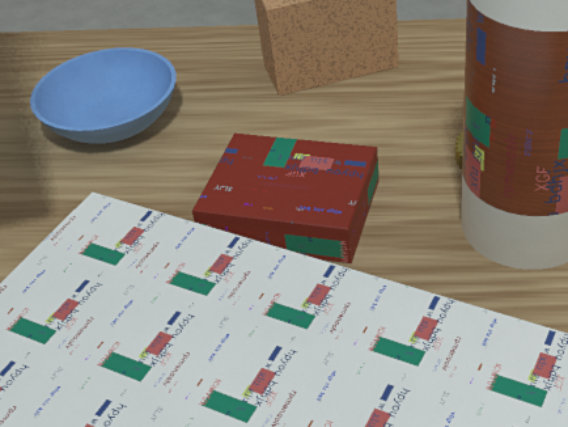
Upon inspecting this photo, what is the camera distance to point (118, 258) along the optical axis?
0.43m

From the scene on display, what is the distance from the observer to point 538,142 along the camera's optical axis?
418mm

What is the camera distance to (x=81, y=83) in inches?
25.28

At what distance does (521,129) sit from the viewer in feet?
1.36

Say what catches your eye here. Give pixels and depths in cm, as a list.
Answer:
- bowl (105, 94): 64.4 cm

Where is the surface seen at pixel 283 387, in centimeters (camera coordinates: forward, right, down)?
(36.5, 0.0, 7.2)

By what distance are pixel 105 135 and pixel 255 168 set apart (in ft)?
0.38

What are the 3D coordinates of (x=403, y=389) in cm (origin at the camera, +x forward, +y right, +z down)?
(35.7, 4.9, 7.2)

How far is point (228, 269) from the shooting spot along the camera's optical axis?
1.379 ft

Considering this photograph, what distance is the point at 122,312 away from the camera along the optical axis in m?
0.41

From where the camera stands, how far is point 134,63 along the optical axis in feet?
2.11

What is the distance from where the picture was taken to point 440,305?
38.7cm
